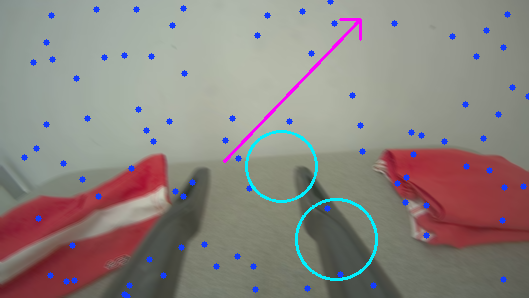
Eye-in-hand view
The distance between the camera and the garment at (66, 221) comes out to 232 millimeters.
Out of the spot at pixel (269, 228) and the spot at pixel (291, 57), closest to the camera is the spot at pixel (269, 228).
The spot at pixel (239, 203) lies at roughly 318 millimeters from the camera.
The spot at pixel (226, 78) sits 508 millimeters from the camera.
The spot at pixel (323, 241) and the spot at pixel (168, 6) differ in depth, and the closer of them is the spot at pixel (323, 241).
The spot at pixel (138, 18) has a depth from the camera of 462 millimeters.
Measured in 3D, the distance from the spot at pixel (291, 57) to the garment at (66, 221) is 466 millimeters.
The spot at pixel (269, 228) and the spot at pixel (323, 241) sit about 208 millimeters from each other.
